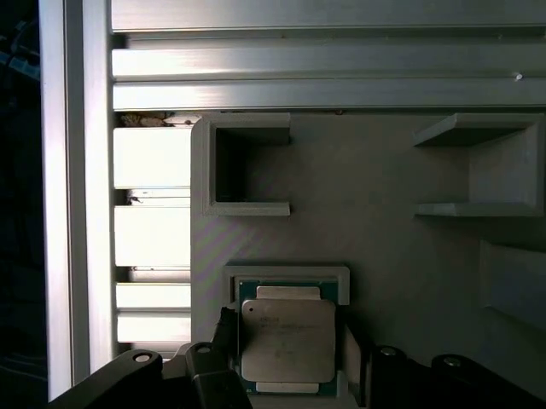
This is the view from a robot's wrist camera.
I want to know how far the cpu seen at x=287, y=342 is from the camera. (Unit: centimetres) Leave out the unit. 15.1
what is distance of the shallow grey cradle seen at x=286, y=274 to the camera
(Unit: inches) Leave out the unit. 6.1
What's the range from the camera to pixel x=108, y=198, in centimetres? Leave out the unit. 17.3
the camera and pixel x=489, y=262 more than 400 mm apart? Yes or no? no
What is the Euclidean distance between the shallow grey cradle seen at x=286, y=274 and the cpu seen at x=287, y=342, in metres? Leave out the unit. 0.030
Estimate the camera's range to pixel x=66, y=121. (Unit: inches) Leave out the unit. 6.8
